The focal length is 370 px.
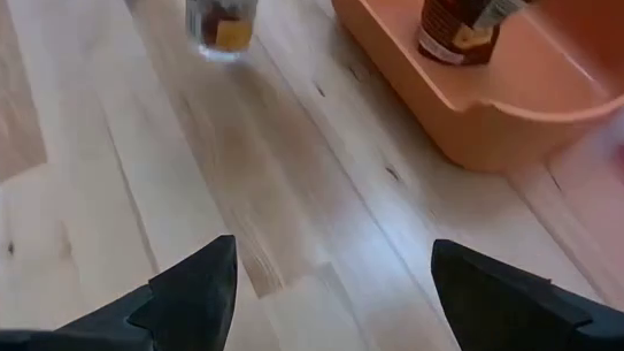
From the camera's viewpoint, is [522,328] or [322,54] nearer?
[522,328]

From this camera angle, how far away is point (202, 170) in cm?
22.6

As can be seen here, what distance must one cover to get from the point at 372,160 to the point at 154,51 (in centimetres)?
17.6

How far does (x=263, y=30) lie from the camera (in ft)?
0.886

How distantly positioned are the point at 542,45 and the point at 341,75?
13.3cm

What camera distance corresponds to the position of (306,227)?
0.683 ft

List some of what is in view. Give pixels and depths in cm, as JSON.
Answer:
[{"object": "dark brown bottle", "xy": [459, 25], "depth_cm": 22.3}]

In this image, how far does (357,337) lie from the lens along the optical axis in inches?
7.19

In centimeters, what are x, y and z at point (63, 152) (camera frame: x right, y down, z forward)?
(-16.1, -1.5, 23.7)

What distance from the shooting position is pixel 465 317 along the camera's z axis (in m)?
0.088

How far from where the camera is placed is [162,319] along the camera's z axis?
0.059 metres

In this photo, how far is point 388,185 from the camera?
0.709 feet

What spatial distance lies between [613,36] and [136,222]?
0.310m

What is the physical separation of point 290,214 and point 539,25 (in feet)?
0.692

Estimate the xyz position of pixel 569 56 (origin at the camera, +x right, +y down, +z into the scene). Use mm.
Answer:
(165, -76, 245)

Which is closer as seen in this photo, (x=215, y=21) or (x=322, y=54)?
(x=215, y=21)

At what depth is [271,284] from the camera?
0.641 ft
